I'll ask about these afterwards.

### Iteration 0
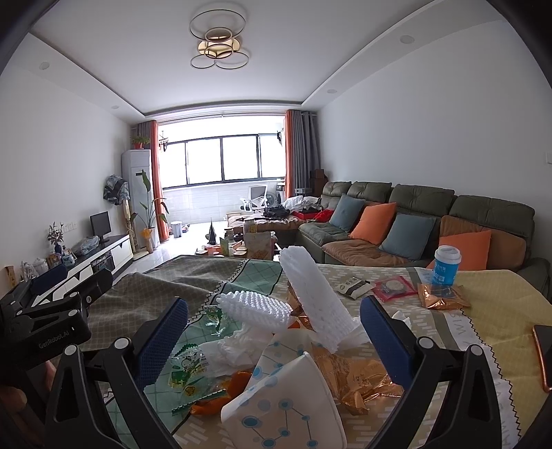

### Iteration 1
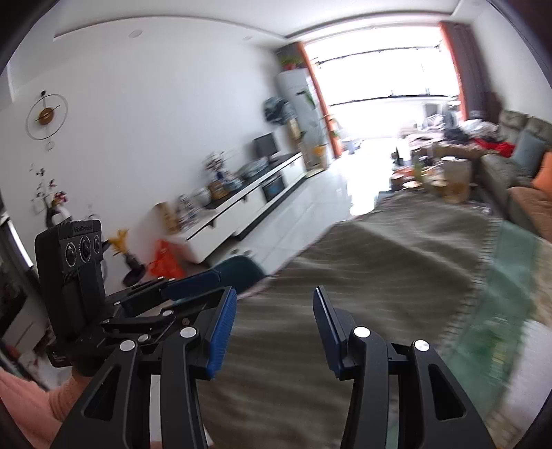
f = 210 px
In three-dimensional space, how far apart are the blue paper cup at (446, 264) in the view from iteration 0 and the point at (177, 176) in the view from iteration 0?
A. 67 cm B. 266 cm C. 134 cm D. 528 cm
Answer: D
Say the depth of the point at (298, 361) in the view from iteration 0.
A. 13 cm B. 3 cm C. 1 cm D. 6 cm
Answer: A
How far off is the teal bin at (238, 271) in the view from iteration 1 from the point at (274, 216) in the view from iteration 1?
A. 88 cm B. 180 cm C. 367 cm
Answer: B
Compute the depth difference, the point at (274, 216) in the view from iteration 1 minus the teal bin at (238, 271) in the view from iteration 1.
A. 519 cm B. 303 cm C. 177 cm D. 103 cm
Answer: C
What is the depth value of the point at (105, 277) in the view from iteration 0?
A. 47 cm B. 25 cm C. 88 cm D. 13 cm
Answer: D
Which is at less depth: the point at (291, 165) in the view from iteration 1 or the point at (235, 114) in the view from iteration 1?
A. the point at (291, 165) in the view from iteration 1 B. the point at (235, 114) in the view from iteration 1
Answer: B
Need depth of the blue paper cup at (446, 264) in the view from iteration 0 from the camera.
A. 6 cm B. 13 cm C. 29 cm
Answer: C
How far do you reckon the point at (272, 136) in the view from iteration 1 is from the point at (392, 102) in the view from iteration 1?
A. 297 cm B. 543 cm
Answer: A
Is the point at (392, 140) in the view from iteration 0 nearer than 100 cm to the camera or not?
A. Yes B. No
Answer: B
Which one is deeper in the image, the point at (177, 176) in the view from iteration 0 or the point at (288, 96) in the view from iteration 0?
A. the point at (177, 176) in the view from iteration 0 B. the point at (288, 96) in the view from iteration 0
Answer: A
